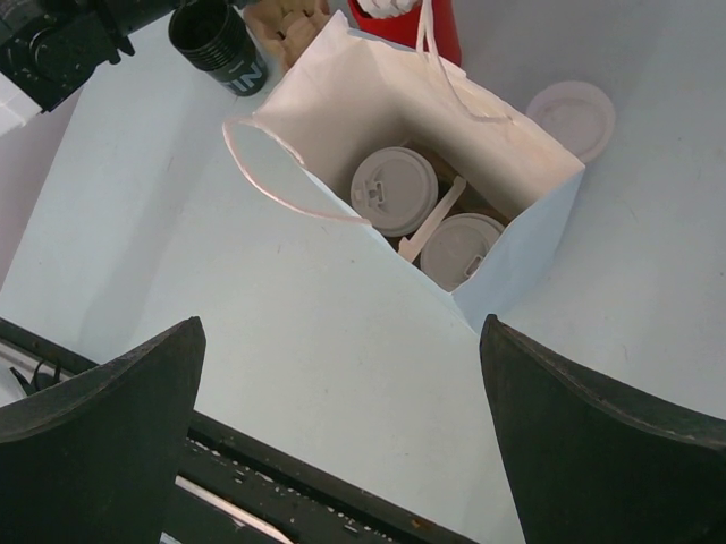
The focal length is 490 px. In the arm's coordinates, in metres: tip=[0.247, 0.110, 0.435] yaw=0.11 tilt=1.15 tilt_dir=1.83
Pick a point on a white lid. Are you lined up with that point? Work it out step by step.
White lid: at (396, 181)
Spot straight below the gripper: (467, 373)
Error right in the picture ≈ -0.049 m
Error up in the picture ≈ 0.185 m
Picture right, in the arm's axes = (cos(yaw), sin(yaw)) = (cos(0.11), sin(0.11)) = (0.994, 0.110)
Picture up, in the arm's axes = (-sin(yaw), cos(yaw)) = (-0.110, 0.994)
Move = error right × picture right + error up × picture up = -0.049 × (0.994, 0.110) + 0.185 × (-0.110, 0.994) = (-0.069, 0.178) m
New position = tip + move = (0.247, 0.110) + (-0.069, 0.178) = (0.178, 0.288) m
Length of the move = √((-0.069)² + 0.178²) = 0.191 m
Lined up (within 0.02 m)? 0.191 ≥ 0.02, so no
